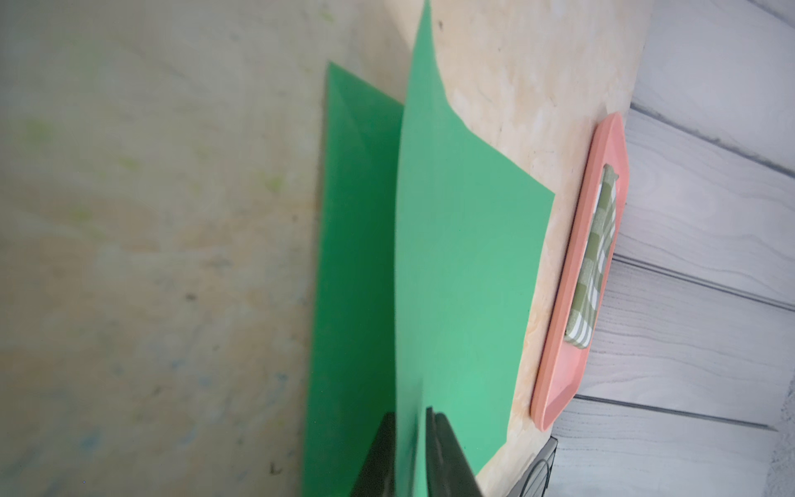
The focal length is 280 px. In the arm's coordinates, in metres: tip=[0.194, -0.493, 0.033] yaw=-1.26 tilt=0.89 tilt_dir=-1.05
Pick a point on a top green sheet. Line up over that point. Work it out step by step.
Top green sheet: at (473, 211)
Where the gripper would land: (384, 402)
Error right in the picture ≈ 0.052 m
Error up in the picture ≈ 0.059 m
Picture right, in the arm's axes = (cos(yaw), sin(yaw)) = (cos(-1.26), sin(-1.26)) = (0.306, -0.952)
Picture up, in the arm's axes = (-sin(yaw), cos(yaw)) = (0.952, 0.306)
Move = error right × picture right + error up × picture up = 0.052 × (0.306, -0.952) + 0.059 × (0.952, 0.306) = (0.072, -0.031) m
Target = tip + move = (0.194, -0.493) + (0.072, -0.031) = (0.266, -0.524) m
Length of the move = √(0.072² + (-0.031)²) = 0.078 m
Lined up already (within 0.02 m)? 0.078 ≥ 0.02, so no
